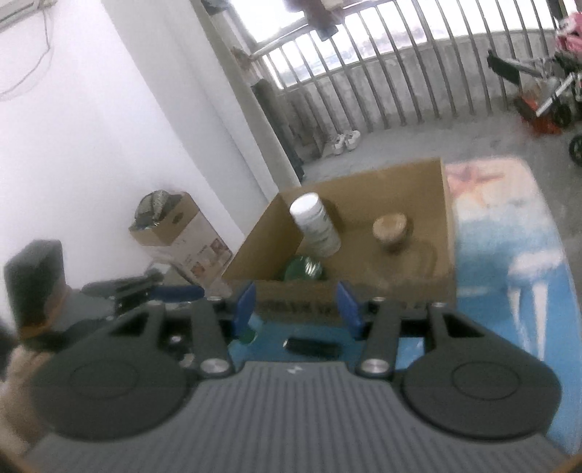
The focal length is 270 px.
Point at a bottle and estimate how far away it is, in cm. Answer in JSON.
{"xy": [315, 225], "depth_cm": 46.9}
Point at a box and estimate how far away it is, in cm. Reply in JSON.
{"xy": [400, 287], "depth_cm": 26.3}
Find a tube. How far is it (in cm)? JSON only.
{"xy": [311, 348], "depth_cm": 34.8}
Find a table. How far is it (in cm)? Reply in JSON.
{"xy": [509, 273], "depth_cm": 29.1}
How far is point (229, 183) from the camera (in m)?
1.398
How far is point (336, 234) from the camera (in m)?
0.508
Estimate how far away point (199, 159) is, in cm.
126.4
